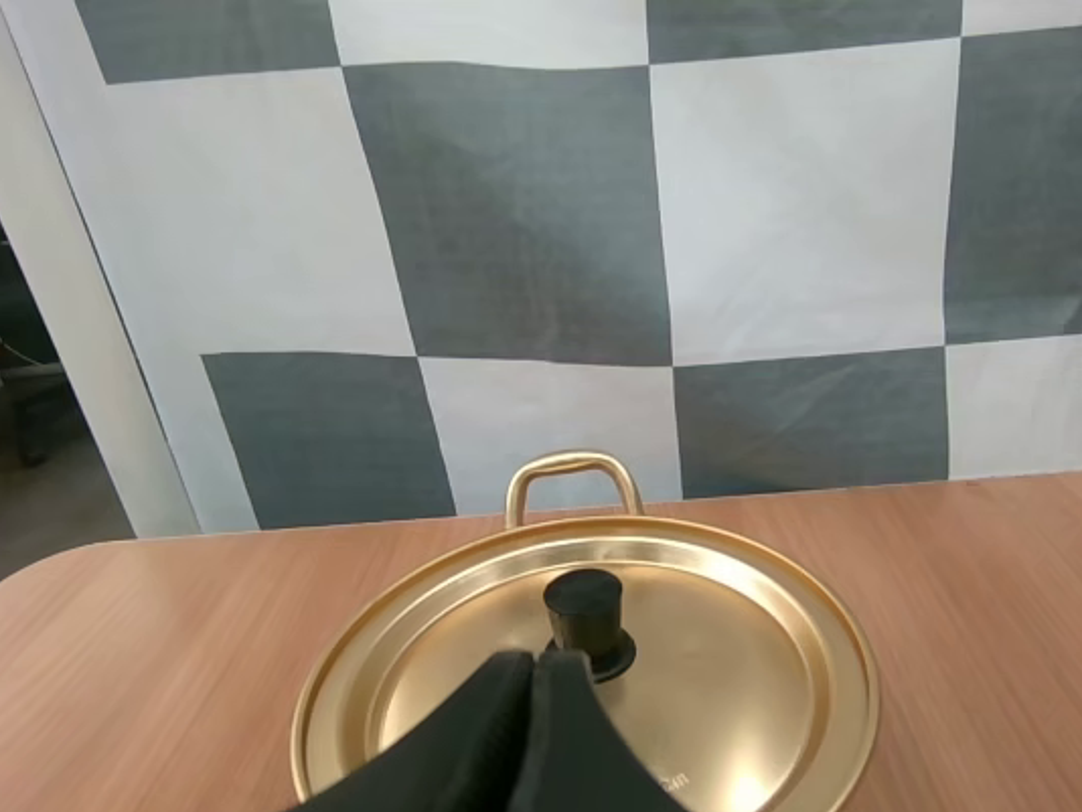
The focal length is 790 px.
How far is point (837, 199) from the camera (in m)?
0.42
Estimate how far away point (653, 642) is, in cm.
25.5
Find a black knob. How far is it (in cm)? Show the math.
Pixel: (586, 622)
Endpoints: (554, 634), (621, 618)
Apparent span = sqrt((621 - 554)**2 + (634 - 618)**2) = 69 px
True span ~ 2.0 cm
Distance = focal length * true span / apparent span = 790 * 2.0 / 69 = 22.9 cm
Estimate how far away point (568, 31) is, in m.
0.40
